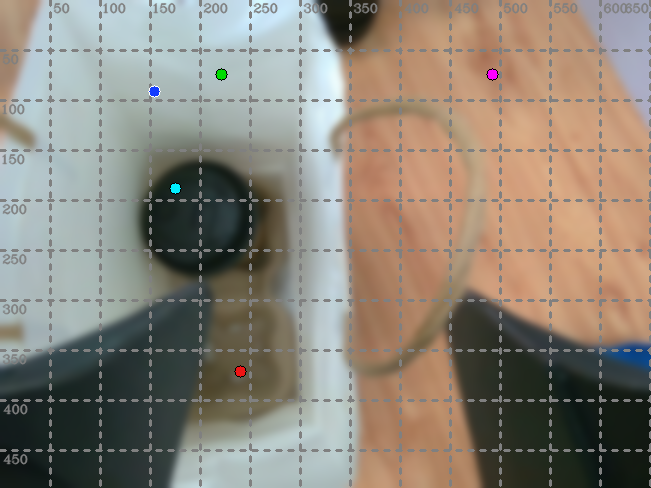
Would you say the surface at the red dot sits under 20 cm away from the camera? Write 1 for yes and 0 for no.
0

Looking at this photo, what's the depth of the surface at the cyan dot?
The surface at the cyan dot sits about 32.5 cm away.

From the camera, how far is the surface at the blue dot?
It's about 24.9 cm away.

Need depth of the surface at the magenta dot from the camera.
Roughly 51.5 cm from the viewpoint.

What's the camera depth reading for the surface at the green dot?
Looks like 24.1 cm.

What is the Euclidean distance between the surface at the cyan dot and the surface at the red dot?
My estimate is 18.4 cm.

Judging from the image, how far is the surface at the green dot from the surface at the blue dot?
Estimated: 4.2 cm.

